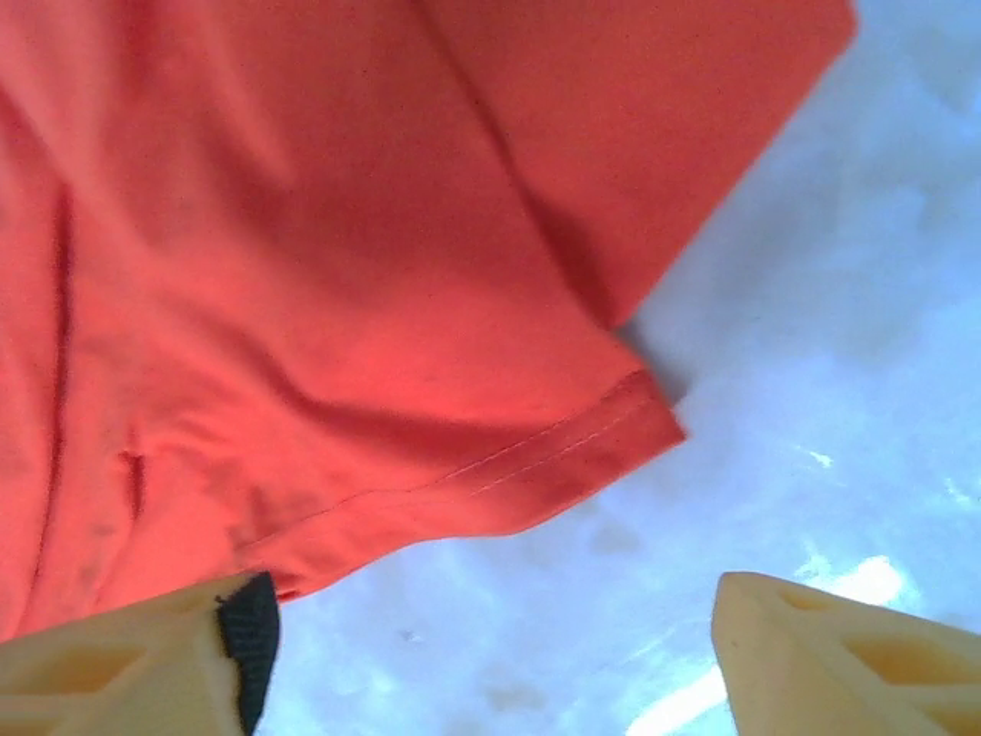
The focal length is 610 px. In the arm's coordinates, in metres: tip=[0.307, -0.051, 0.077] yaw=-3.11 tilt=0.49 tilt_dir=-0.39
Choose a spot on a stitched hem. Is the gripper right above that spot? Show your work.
Stitched hem: at (506, 477)
Spot straight below the gripper: (598, 468)
Error right in the picture ≈ -0.022 m
Error up in the picture ≈ -0.005 m
Picture right, in the arm's axes = (cos(yaw), sin(yaw)) = (cos(-3.11), sin(-3.11)) = (-1.000, -0.032)
Picture up, in the arm's axes = (-sin(yaw), cos(yaw)) = (0.032, -1.000)
Move = error right × picture right + error up × picture up = -0.022 × (-1.000, -0.032) + (-0.005) × (0.032, -1.000) = (0.022, 0.006) m
Target = tip + move = (0.307, -0.051) + (0.022, 0.006) = (0.329, -0.045) m
Length of the move = √(0.022² + 0.006²) = 0.023 m
Lined up (within 0.02 m)? 0.023 ≥ 0.02, so no
